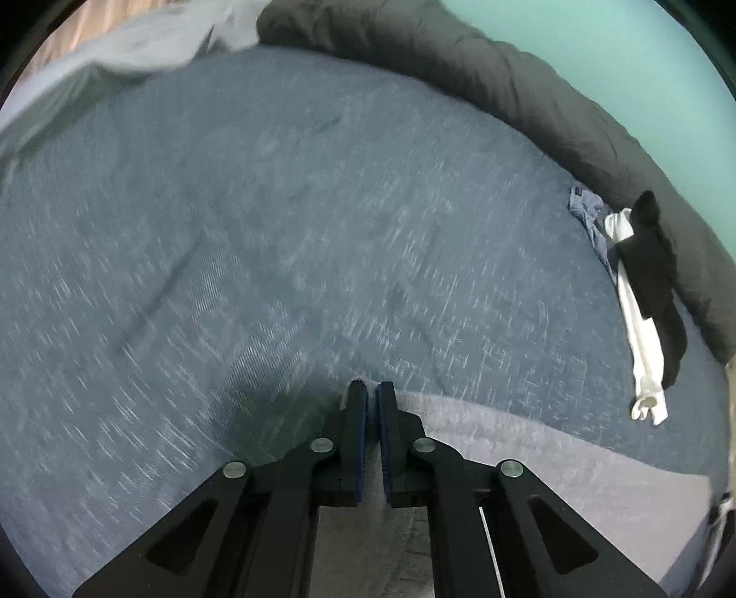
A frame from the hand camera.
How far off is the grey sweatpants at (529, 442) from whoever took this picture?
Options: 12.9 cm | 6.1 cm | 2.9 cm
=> 12.9 cm
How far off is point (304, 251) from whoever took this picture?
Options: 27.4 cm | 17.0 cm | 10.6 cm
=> 17.0 cm
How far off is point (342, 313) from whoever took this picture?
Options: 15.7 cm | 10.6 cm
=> 15.7 cm
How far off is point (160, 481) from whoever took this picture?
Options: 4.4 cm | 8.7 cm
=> 8.7 cm
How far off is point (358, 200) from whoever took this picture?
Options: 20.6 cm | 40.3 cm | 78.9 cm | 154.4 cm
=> 20.6 cm
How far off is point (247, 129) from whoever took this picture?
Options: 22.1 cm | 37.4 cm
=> 22.1 cm
